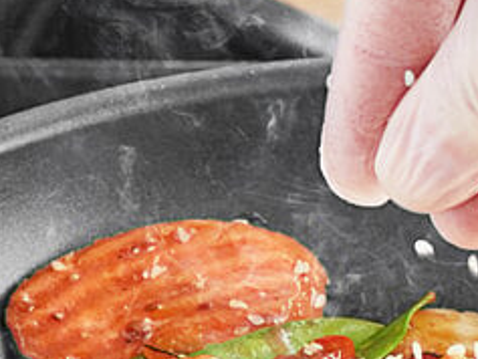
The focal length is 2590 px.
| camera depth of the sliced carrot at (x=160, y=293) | 53.8 cm |
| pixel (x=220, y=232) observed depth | 54.6 cm |
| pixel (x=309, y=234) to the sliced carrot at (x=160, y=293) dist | 4.4 cm |
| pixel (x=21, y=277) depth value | 54.2 cm |
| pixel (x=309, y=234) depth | 56.7 cm |
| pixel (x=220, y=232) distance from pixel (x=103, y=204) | 2.6 cm |
